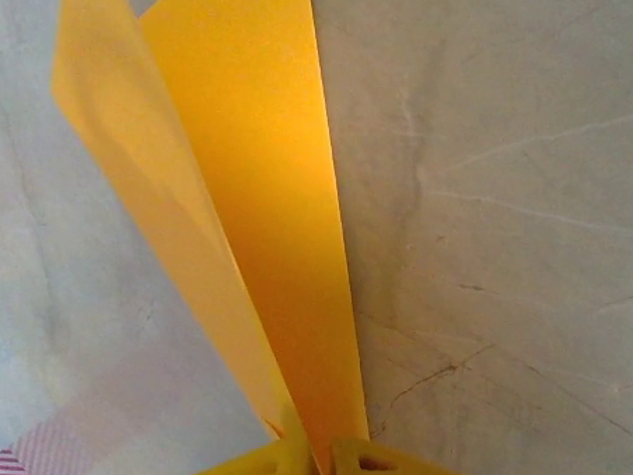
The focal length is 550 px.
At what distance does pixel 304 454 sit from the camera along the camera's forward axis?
0.081m

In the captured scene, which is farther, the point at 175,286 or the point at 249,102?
the point at 175,286

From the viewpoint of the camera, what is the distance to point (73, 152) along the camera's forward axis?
0.188 m

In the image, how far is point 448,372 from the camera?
12.6cm

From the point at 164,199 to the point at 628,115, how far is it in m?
0.121

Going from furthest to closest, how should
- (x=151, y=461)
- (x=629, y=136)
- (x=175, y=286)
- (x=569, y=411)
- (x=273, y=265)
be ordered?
1. (x=151, y=461)
2. (x=175, y=286)
3. (x=273, y=265)
4. (x=569, y=411)
5. (x=629, y=136)

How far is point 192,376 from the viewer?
21.1 centimetres

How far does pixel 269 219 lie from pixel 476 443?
0.073m

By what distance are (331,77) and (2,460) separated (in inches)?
27.49

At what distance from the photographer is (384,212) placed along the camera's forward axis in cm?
11.7

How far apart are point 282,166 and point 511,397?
71 millimetres

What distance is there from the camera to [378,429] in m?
0.152

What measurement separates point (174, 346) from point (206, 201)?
0.287 feet

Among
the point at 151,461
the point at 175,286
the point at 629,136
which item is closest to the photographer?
the point at 629,136

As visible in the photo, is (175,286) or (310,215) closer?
(310,215)

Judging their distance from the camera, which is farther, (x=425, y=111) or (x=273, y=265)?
(x=273, y=265)

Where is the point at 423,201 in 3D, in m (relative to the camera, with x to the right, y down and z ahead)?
(0.021, -0.007, 0.109)

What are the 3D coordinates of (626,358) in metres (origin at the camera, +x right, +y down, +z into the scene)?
(0.055, 0.022, 0.097)

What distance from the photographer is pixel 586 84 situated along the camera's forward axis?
8.2 cm

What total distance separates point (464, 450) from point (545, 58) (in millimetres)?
94

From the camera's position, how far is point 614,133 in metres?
0.083

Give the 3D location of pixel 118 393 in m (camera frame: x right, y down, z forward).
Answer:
(-0.100, 0.079, 0.273)

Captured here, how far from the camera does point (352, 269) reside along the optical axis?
0.427 feet
